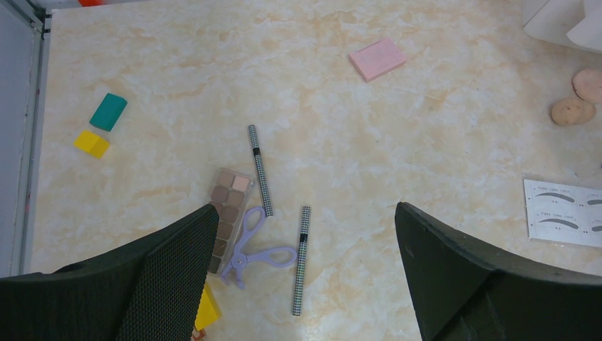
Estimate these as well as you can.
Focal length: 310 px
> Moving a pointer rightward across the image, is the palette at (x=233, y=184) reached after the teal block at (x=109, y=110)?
yes
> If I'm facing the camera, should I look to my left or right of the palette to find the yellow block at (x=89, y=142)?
right
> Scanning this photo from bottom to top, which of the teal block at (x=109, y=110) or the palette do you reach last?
the teal block
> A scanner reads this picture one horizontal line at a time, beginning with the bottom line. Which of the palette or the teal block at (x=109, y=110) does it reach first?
the palette
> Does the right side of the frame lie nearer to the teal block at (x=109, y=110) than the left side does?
no
